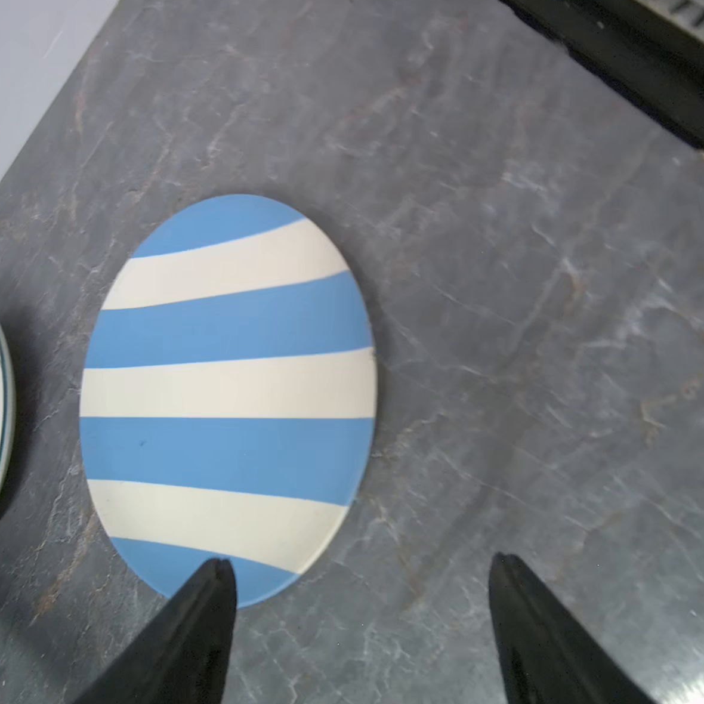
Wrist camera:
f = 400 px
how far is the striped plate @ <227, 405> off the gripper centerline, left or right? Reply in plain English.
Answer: It's 7.5 centimetres left.
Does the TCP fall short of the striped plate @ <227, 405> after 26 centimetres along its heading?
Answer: No
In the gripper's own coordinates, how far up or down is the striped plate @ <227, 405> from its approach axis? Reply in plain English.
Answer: You'd move 3.6 centimetres down.
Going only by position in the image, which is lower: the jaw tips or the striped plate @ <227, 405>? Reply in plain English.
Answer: The jaw tips are lower in the image.
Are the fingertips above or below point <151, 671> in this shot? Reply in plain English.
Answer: The fingertips appear above point <151, 671> in the shot.
